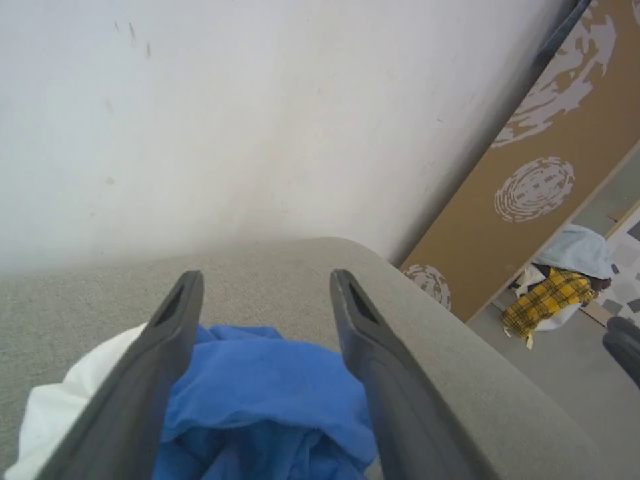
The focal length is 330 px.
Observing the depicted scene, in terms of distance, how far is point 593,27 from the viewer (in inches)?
27.57

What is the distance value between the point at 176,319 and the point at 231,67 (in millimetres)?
363

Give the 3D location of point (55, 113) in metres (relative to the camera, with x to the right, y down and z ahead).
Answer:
(-0.253, -0.121, 0.282)

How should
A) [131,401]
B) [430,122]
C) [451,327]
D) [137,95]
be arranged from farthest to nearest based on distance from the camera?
1. [430,122]
2. [451,327]
3. [137,95]
4. [131,401]

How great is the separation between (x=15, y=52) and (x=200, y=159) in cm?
20.9

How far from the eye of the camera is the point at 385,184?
728 millimetres

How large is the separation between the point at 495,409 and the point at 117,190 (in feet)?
1.613

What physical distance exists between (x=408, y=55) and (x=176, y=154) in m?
0.389

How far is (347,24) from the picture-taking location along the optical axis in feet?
1.382

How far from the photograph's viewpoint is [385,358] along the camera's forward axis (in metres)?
0.074

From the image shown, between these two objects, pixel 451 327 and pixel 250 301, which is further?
pixel 451 327

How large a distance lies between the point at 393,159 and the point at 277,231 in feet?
0.918

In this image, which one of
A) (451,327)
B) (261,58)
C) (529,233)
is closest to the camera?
(261,58)

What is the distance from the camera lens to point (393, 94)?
22.06 inches

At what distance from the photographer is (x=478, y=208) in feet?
2.924

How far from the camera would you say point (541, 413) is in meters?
0.414

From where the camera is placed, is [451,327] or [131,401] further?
[451,327]

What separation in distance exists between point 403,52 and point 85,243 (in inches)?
20.85

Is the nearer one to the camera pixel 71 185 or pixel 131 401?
pixel 131 401

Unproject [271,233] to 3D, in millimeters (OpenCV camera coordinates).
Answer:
(-88, -12, 595)

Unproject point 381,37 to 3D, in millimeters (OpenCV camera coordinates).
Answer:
(87, -286, 469)

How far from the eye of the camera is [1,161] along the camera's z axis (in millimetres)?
277

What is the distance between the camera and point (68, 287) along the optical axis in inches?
10.56
